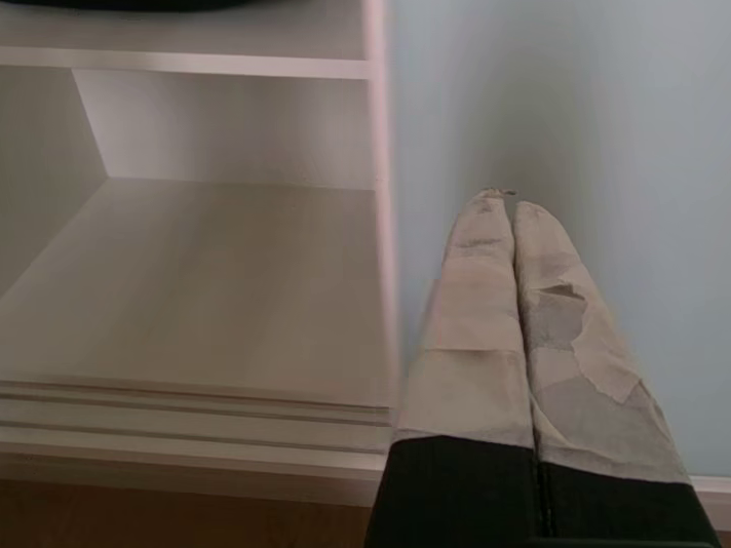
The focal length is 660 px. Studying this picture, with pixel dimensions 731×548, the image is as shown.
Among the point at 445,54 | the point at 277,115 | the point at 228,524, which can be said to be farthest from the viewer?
the point at 277,115

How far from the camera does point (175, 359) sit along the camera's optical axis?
0.89 metres

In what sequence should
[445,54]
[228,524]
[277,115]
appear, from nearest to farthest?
1. [445,54]
2. [228,524]
3. [277,115]

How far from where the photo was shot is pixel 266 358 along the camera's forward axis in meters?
0.87

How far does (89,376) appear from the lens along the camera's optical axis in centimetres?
89.0

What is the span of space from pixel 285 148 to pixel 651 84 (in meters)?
0.71

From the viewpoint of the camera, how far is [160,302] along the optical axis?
96.5 centimetres

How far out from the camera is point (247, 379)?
0.86 m

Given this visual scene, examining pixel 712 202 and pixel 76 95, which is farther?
pixel 76 95

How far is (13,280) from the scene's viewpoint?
1.02 m

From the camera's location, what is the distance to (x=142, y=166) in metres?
1.15

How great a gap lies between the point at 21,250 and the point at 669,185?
90.5 cm

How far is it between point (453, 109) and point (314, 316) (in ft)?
1.61

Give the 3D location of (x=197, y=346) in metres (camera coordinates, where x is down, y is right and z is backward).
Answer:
(0.093, -0.215, -0.901)

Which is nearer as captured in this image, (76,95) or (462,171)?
(462,171)

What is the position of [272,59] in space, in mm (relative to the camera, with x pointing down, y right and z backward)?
(-178, -75, -558)

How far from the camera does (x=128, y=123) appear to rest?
1.12 meters

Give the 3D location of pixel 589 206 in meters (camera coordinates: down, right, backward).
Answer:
(-0.053, 0.175, -0.506)

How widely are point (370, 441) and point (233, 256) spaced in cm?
38.8

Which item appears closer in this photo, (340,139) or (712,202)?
(712,202)

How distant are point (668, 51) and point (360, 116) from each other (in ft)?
2.06

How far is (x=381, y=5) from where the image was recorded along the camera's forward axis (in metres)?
0.42

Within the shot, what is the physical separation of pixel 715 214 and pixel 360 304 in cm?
51.6
